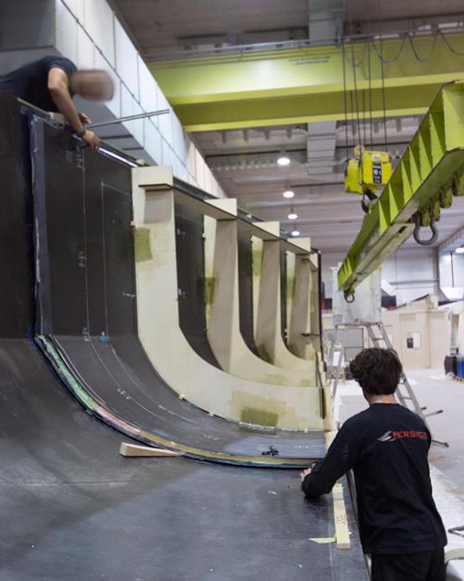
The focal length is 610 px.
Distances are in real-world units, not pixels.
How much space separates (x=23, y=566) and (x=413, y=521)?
1104 mm

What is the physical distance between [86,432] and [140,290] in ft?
4.77

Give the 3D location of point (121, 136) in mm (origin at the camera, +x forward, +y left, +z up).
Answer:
(5743, 1048, 1458)

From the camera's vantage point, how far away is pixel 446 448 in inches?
227

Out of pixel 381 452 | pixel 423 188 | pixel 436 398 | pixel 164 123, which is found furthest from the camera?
pixel 436 398

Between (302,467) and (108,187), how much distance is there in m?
2.04

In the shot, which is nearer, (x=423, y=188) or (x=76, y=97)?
(x=423, y=188)

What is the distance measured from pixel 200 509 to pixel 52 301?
1.39m

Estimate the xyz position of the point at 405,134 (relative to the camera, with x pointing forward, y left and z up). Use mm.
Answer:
(10976, -3215, 2893)

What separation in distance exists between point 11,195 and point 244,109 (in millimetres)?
6195

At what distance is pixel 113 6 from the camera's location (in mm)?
7030

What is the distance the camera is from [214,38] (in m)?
7.87

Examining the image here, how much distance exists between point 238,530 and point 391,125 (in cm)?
929

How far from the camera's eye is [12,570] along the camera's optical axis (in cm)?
161

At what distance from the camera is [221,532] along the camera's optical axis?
76.0 inches

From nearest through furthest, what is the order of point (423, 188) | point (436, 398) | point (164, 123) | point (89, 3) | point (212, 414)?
point (423, 188)
point (212, 414)
point (89, 3)
point (164, 123)
point (436, 398)

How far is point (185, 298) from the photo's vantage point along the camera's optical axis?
490 centimetres

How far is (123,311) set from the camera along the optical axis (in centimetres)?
376

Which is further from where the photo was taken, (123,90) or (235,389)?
(123,90)

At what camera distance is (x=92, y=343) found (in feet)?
10.9

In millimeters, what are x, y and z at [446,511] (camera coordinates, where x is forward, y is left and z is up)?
(3132, -1099, -1134)

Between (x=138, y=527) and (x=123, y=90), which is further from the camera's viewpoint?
(x=123, y=90)

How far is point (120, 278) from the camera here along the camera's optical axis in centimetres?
378
